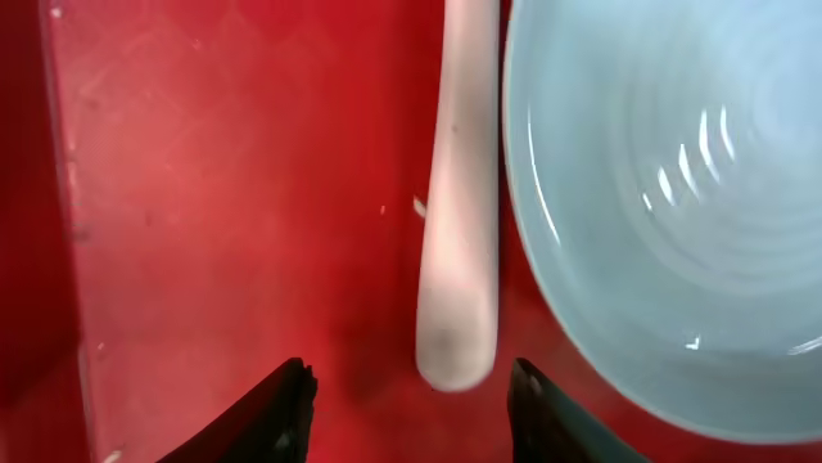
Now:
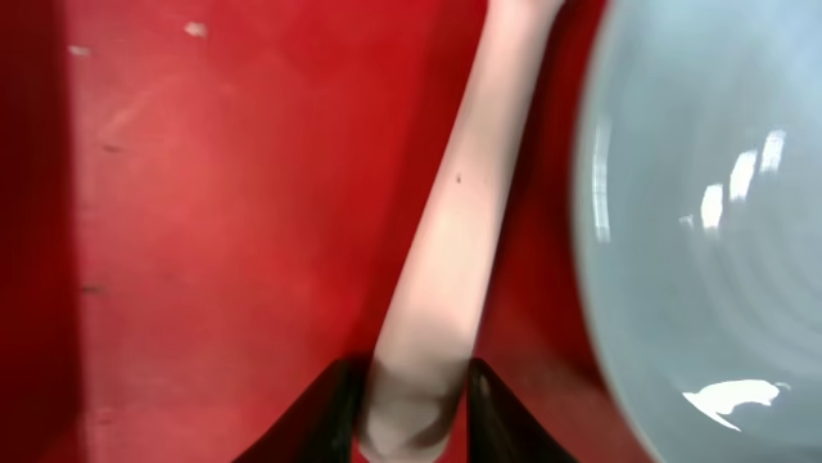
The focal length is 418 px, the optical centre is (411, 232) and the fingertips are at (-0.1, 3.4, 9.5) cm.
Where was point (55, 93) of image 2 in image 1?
[40, 53]
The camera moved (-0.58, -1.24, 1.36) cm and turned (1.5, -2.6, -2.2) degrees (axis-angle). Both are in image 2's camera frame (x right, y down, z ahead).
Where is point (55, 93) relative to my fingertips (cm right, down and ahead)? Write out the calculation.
In image 1: (40, 53)
Lens distortion: small
Without the rotation = (40, 53) rotated by (-1.5, 2.6, 2.2) degrees = (83, 59)
Parallax in y = 59 - 93 = -34 px
Pixels from centre = 59 - 232 = -173 px
Depth = (focal length * move down - pixels from centre * move ahead) / parallax = (418 * (-1.24) - (-173) * 1.36) / (-34) = (-518.32 - (-235.28)) / (-34) = -283.04 / (-34) = 8.3 cm
Right of the camera = (x - centre x) * depth / focal length = (55 - 411) * 8.3 / 418 = -7.1 cm
Down from the camera = (y - centre y) * depth / focal length = (93 - 232) * 8.3 / 418 = -2.8 cm
Offset = (right, down, depth) - fingertips = (-7.1, -2.8, 8.3) - (-0.1, 3.4, 9.5) = (-7.0, -6.2, -1.2) cm
Between the fingers? no
